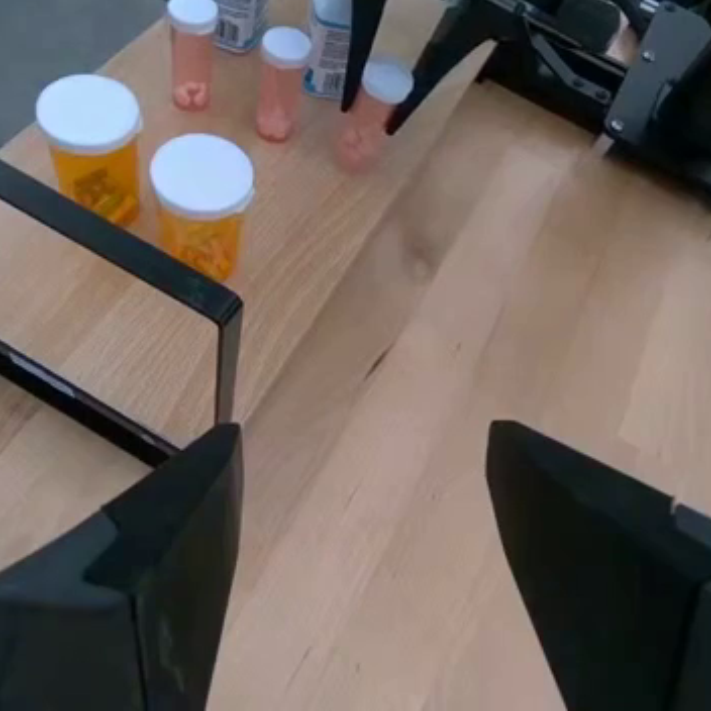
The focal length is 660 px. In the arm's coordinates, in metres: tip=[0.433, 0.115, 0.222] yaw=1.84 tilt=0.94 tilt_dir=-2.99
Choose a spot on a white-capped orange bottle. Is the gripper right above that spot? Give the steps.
White-capped orange bottle: pixel (386, 75)
Where the gripper would land: (258, 648)
Gap right in the image ~ 0.041 m
Gap up in the image ~ 0.253 m
Image right, in the arm's axes = (cos(yaw), sin(yaw)) = (cos(1.84), sin(1.84)) = (-0.266, 0.964)
Image up, in the arm's axes = (-sin(yaw), cos(yaw)) = (-0.964, -0.266)
Move = gap right * image right + gap up * image up = 0.041 * (-0.266, 0.964) + 0.253 * (-0.964, -0.266) = (-0.255, -0.028) m
Target = tip + move = (0.433, 0.115) + (-0.255, -0.028) = (0.178, 0.087) m
Length of the move = sqrt((-0.255)**2 + (-0.028)**2) = 0.257 m
Lined up (within 0.02 m)? 0.257 >= 0.02, so no
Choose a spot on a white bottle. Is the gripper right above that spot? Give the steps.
White bottle: pixel (324, 23)
Where the gripper would land: (258, 648)
Gap right in the image ~ 0.011 m
Gap up in the image ~ 0.319 m
Image right, in the arm's axes = (cos(yaw), sin(yaw)) = (cos(1.84), sin(1.84)) = (-0.266, 0.964)
Image up, in the arm's axes = (-sin(yaw), cos(yaw)) = (-0.964, -0.266)
Move = gap right * image right + gap up * image up = 0.011 * (-0.266, 0.964) + 0.319 * (-0.964, -0.266) = (-0.310, -0.074) m
Target = tip + move = (0.433, 0.115) + (-0.310, -0.074) = (0.123, 0.041) m
Length of the move = sqrt((-0.310)**2 + (-0.074)**2) = 0.319 m
Lined up (within 0.02 m)? 0.319 >= 0.02, so no
